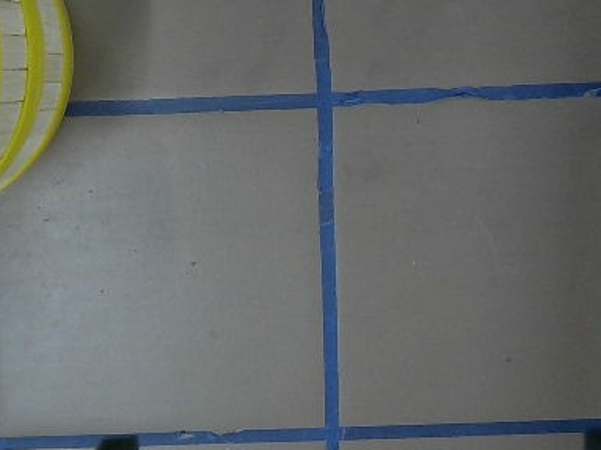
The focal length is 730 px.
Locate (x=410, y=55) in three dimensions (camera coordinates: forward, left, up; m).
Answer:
(0.472, -0.072, 0.112)

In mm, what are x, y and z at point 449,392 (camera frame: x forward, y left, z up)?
(521, -106, -119)

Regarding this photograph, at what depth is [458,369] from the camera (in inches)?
20.38

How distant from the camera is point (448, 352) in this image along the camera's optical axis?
515mm

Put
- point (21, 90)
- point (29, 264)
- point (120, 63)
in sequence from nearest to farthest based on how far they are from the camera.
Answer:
point (21, 90), point (120, 63), point (29, 264)

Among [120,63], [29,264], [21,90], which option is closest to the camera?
[21,90]

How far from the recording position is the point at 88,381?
0.524m

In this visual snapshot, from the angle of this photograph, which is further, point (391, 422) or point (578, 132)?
point (391, 422)

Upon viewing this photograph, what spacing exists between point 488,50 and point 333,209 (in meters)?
0.147

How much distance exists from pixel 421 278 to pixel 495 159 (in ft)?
0.315

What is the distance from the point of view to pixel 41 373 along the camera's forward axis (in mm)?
523

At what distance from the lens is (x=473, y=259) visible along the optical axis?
50.1 centimetres

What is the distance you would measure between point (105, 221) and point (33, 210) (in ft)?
0.162

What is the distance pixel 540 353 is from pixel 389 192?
158 mm

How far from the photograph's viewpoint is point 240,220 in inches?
19.57

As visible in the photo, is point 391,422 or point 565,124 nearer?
point 565,124

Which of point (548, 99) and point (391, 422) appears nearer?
point (548, 99)

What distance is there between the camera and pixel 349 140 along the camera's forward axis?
0.484m

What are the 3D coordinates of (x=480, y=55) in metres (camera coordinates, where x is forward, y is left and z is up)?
(0.471, -0.119, 0.112)

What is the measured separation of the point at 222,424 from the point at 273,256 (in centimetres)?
12.9

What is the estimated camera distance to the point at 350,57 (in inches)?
18.61

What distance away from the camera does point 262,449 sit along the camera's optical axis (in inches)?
20.97

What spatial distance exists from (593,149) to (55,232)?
0.370 meters
